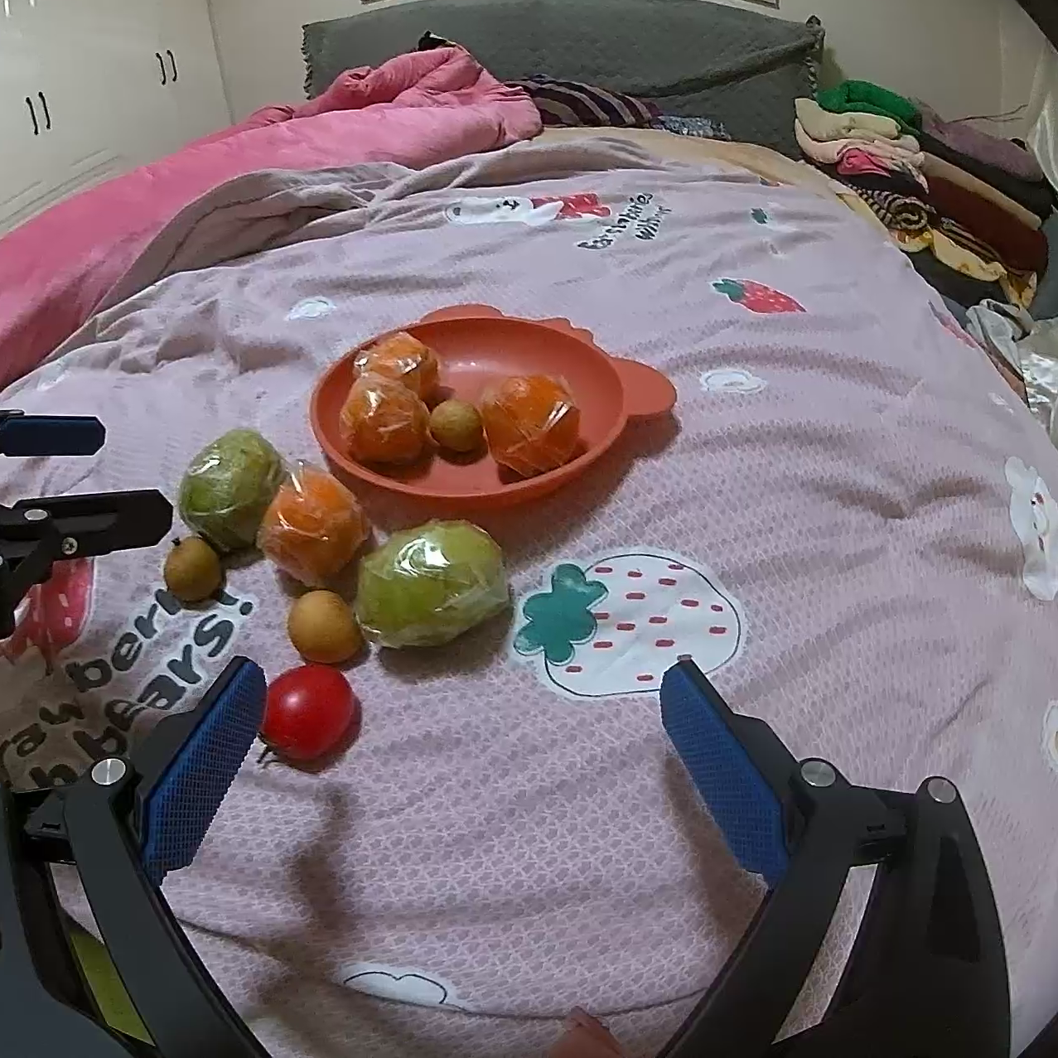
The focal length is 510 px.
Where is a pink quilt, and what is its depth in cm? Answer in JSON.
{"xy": [424, 109], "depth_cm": 64.9}
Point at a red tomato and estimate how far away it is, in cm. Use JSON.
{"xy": [309, 700], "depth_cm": 14.2}
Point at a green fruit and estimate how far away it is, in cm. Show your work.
Location: (433, 581)
Edges: (354, 606), (503, 565)
Size in the image = sqrt((503 - 354)^2 + (606 - 565)^2) = 155 px
Actual size ≈ 5.0 cm
Distance from the camera = focal length * actual size / size in the image = 510 * 5.0 / 155 = 16.5 cm
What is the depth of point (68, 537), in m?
0.108
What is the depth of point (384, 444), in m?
0.208
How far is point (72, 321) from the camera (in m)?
0.353
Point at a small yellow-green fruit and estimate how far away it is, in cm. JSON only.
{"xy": [194, 573], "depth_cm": 18.4}
